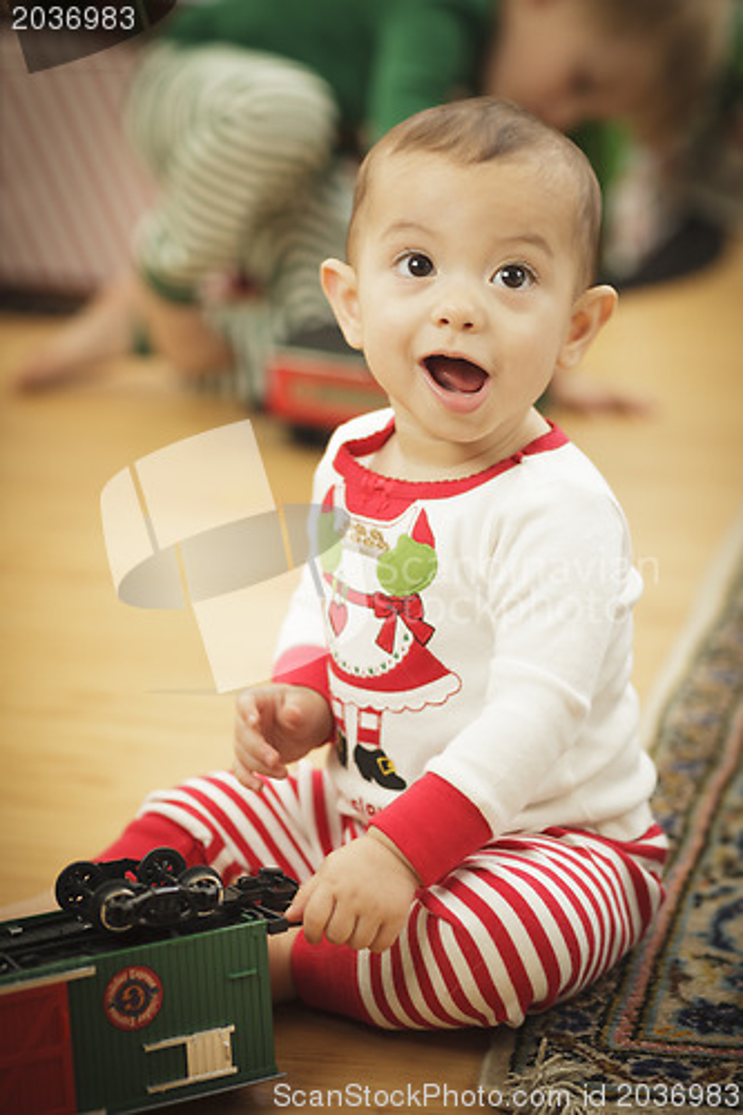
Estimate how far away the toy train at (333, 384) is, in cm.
206.2
